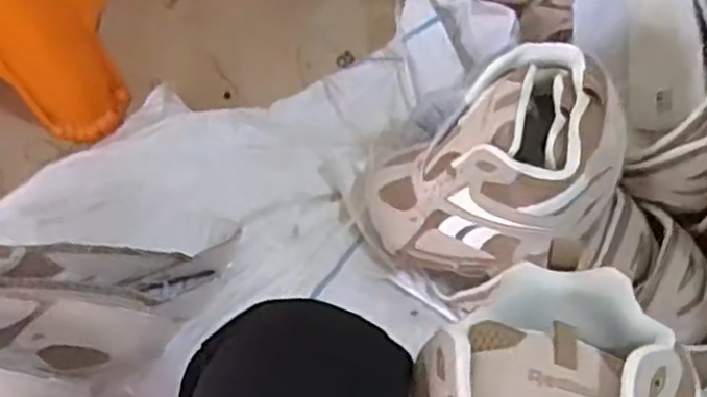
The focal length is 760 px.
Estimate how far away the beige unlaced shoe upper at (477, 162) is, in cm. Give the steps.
Opposite edges: (364, 178), (621, 178)
Physical size: about 22.0 cm
Size in the image = 621 - 364 = 257 px
Depth = focal length * physical size / size in the image = 760 * 22.0 / 257 = 65.1 cm
